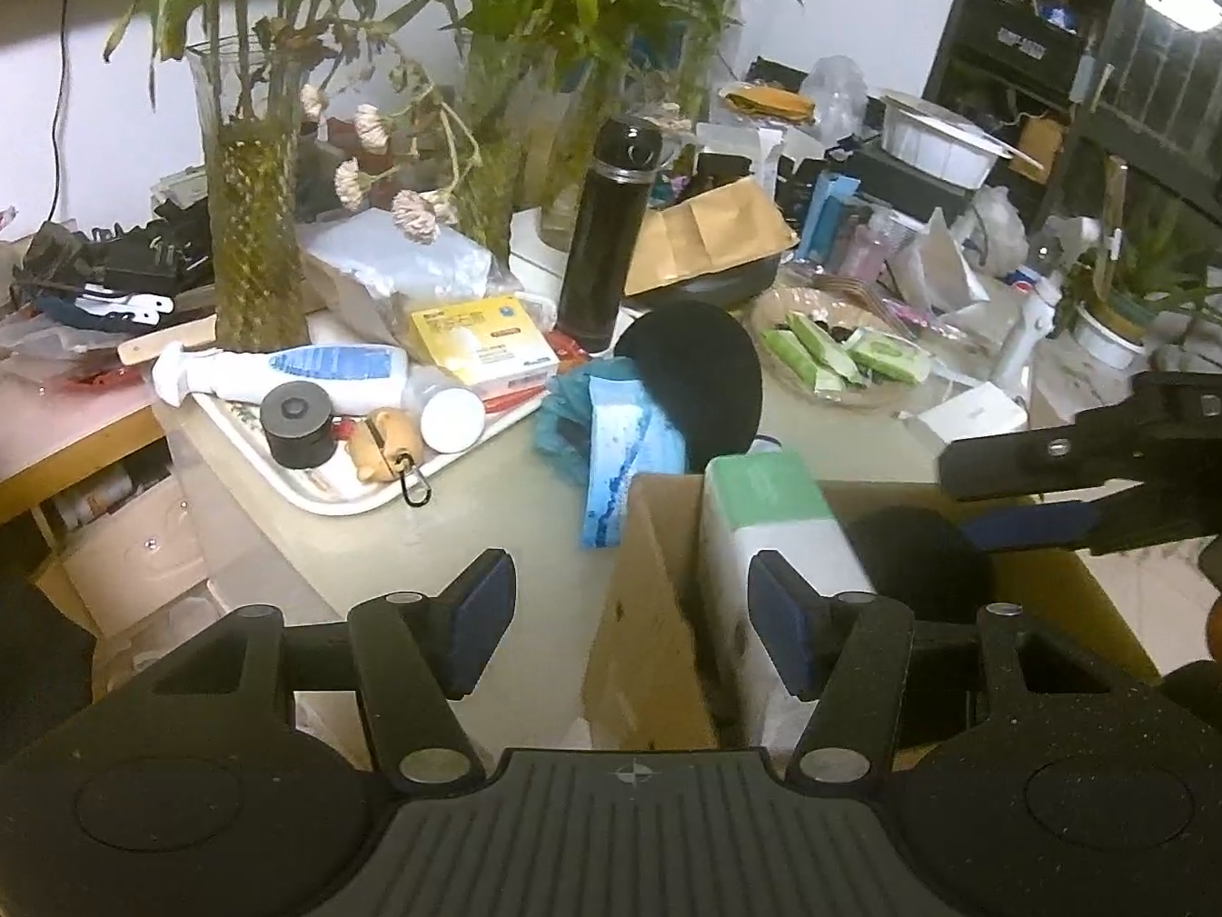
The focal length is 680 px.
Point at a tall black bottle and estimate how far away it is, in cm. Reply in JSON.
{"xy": [630, 146], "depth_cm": 57.6}
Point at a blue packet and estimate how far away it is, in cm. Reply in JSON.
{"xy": [636, 438], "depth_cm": 48.8}
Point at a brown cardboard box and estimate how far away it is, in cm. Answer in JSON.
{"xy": [650, 688], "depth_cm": 26.9}
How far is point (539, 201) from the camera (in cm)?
95.8
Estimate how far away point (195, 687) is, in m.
0.072
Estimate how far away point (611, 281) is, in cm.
66.1
